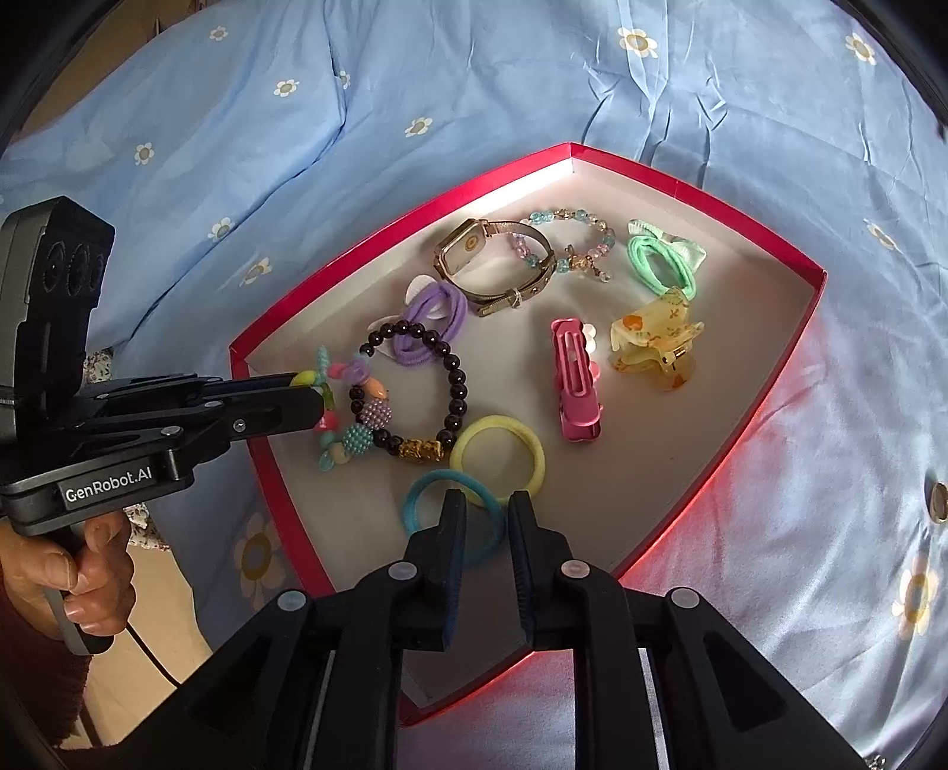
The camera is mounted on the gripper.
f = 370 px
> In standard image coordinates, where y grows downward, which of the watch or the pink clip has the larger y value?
The pink clip.
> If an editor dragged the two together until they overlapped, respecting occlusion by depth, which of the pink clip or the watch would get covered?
The watch.
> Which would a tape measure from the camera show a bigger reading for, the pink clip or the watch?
The watch.
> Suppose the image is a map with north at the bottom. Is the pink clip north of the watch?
Yes.
